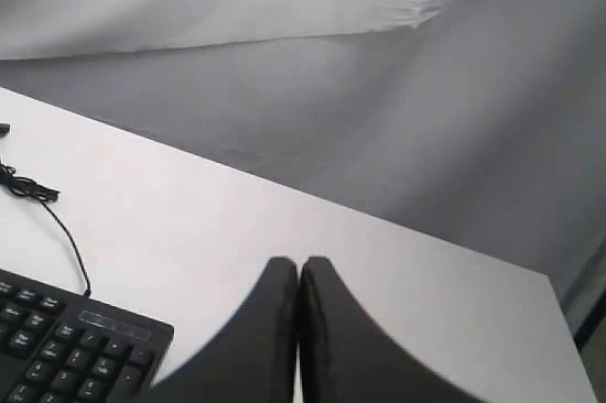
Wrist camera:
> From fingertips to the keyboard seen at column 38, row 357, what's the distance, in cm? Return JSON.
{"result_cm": 33.1}
